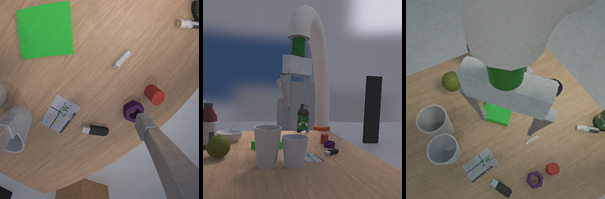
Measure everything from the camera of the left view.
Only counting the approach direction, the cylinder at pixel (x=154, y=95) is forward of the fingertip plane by 4.1 inches.
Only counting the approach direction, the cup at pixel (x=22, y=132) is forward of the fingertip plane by 2.7 inches.
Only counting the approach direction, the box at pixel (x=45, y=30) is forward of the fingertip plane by 4.3 inches.
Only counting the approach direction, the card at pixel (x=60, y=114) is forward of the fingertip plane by 5.3 inches.
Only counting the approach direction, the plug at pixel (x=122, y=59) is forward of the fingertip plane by 5.2 inches.
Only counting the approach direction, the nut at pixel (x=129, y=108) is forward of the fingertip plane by 4.7 inches.
